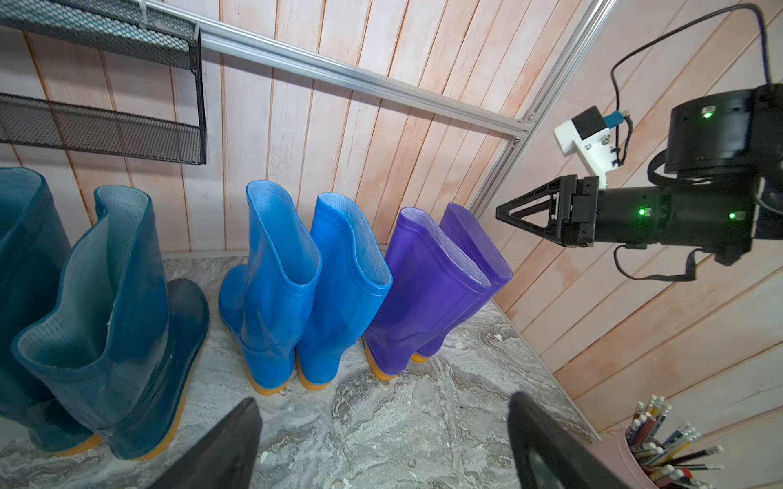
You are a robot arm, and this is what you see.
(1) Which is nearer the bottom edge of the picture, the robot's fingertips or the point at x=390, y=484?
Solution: the point at x=390, y=484
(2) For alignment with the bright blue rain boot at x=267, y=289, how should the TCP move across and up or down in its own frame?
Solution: left: 0.125 metres, down: 0.080 metres
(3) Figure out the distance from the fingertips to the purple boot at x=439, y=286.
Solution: about 0.284 metres
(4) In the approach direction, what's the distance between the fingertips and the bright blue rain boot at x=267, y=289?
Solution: about 0.183 metres
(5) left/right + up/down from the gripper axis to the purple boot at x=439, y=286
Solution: right: 0.073 metres, down: 0.119 metres
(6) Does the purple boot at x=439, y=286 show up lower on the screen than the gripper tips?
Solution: no
